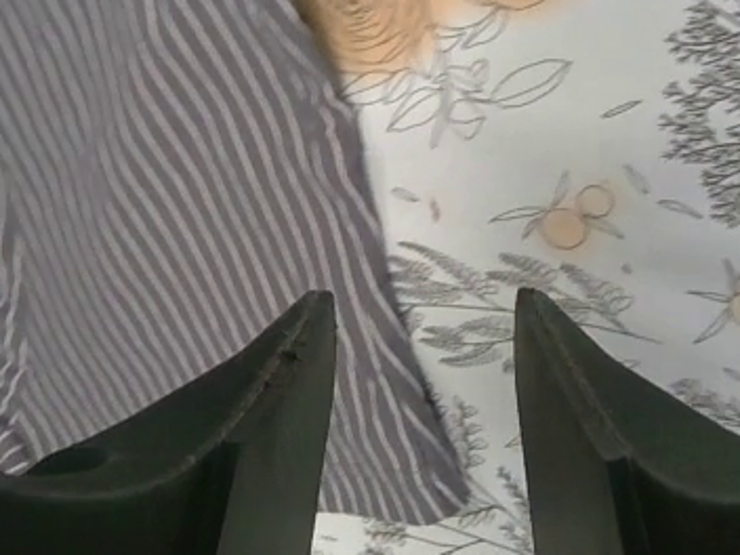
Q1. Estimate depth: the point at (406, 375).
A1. 239 millimetres

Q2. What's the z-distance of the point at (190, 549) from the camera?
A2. 65 millimetres

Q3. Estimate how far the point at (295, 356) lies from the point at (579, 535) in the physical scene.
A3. 43 millimetres

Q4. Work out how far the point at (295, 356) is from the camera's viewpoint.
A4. 110 millimetres

